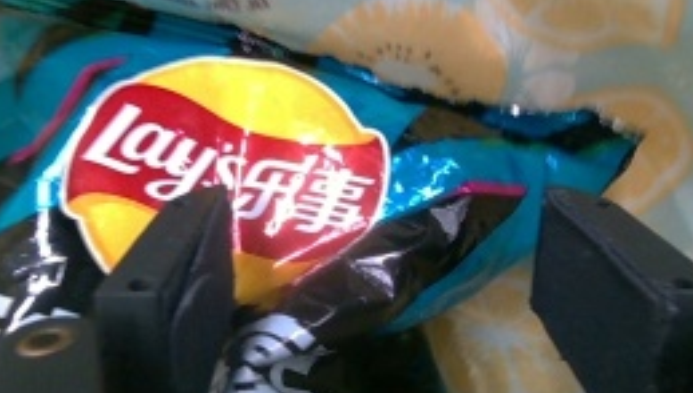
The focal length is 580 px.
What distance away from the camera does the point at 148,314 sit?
62 millimetres

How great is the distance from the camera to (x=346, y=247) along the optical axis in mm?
123

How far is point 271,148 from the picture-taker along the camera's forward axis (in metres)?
0.13

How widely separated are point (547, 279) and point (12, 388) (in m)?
0.08

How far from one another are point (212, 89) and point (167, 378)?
80 mm

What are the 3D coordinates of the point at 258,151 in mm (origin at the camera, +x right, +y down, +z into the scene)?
(-19, -10, 126)

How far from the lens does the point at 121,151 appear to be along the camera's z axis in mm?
123

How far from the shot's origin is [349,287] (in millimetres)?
118

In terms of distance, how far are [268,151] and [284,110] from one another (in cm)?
1.0

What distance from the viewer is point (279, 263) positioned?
116 millimetres

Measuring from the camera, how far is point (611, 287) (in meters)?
0.08

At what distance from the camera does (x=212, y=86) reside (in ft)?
0.42

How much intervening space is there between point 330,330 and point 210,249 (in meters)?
0.04

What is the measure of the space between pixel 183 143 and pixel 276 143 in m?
0.02

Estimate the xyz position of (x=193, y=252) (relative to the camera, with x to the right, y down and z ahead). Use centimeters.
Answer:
(-2.0, 0.7, 7.5)

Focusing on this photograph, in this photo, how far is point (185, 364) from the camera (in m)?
0.07

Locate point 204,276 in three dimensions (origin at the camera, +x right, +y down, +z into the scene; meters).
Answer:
(-0.019, 0.010, 0.075)
